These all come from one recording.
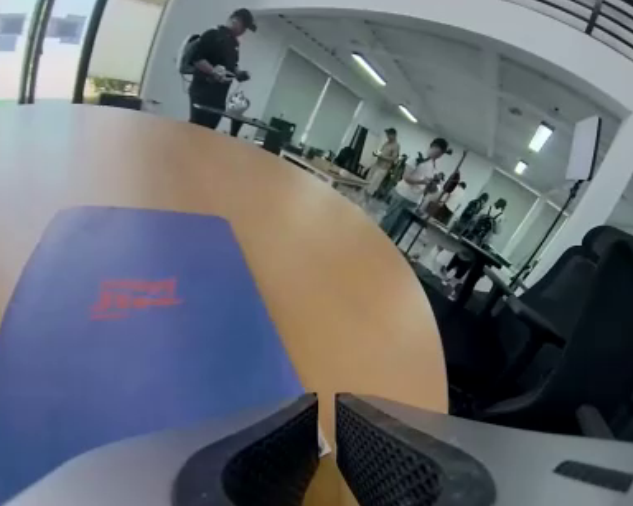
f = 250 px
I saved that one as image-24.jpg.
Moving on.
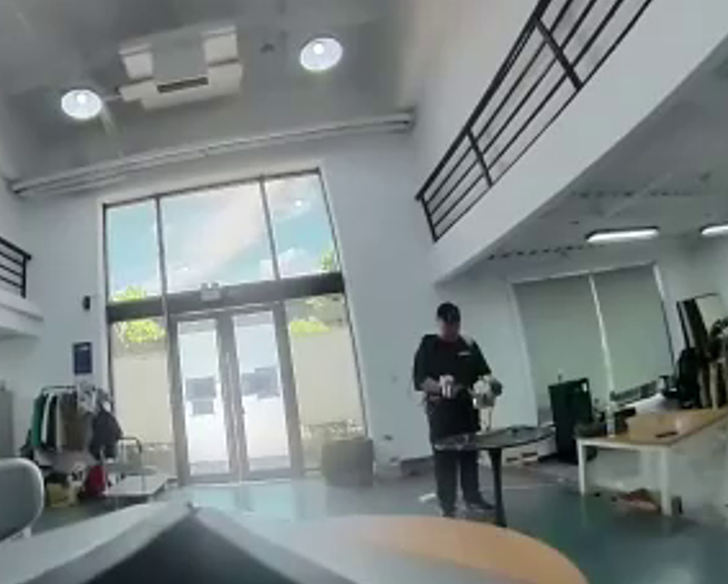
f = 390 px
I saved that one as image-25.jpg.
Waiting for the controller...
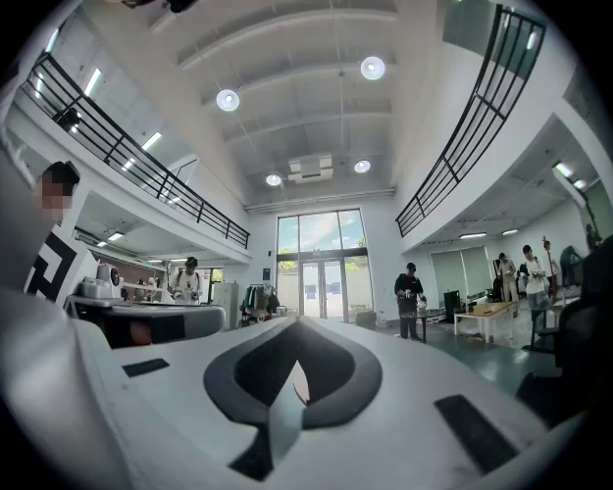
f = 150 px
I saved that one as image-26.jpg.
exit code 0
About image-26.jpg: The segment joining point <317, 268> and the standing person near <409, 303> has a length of 10.1ft.
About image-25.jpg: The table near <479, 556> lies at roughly 2.5ft from the camera.
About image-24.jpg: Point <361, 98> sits 18.8ft from the camera.
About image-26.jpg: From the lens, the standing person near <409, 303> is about 7.9ft away.
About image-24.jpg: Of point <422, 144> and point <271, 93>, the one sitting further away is point <422, 144>.
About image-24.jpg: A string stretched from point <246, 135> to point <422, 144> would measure 13.4ft.
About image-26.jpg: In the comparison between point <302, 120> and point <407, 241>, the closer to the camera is point <302, 120>.
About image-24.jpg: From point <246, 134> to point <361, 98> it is 10.5ft.
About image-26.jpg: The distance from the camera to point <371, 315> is 12.7ft.
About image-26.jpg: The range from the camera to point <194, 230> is 9.4ft.
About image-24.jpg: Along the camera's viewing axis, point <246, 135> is 14.6ft out.
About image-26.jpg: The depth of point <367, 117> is 10.4ft.
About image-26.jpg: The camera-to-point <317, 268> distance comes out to 16.4ft.
